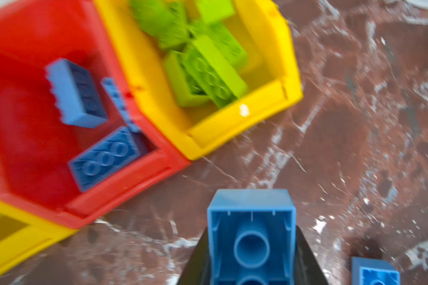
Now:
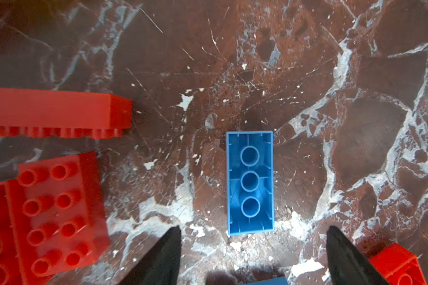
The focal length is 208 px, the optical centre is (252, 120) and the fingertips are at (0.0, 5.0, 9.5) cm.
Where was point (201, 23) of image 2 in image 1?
[333, 165]
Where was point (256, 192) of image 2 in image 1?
out of view
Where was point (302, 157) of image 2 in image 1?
out of view
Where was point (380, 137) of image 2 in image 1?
out of view
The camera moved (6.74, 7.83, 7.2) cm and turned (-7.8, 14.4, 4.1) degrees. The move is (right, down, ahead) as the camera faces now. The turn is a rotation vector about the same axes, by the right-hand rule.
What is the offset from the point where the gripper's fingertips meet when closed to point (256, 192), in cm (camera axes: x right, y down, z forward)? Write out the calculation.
Match in image 1: out of view, so can't triangulate
Depth by eye ≈ 14.4 cm
Right of the camera ≈ 0.2 cm
Down from the camera ≈ 4.7 cm
Offset = (right, down, depth) − fingertips = (0.2, 4.7, 14.4) − (0.0, 5.0, 9.5) = (0.2, -0.3, 4.9) cm
Would closing now pinch that exact spot? no
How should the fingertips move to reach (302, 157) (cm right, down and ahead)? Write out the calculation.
Match in image 1: out of view, so can't triangulate
Depth by eye ≈ 17.1 cm
Right of the camera ≈ 4.0 cm
Down from the camera ≈ 2.9 cm
Offset = (right, down, depth) − fingertips = (4.0, 2.9, 17.1) − (0.0, 5.0, 9.5) = (4.0, -2.1, 7.6) cm
Would closing now pinch that exact spot? no
